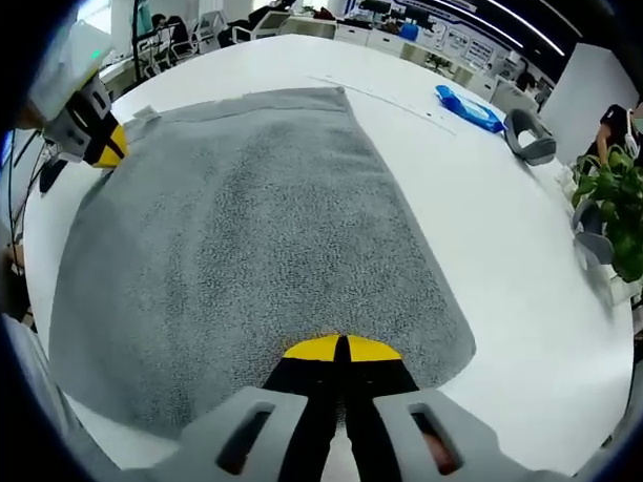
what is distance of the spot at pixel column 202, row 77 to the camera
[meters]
It's 0.315 m away.

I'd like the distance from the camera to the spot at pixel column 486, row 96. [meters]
Around 1.324 m.

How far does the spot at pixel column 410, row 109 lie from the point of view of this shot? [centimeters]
Approximately 30.5 cm.

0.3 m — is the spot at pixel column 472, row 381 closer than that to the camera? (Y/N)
Y

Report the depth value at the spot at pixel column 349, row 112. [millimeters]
251 mm.

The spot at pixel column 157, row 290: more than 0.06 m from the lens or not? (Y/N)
Y

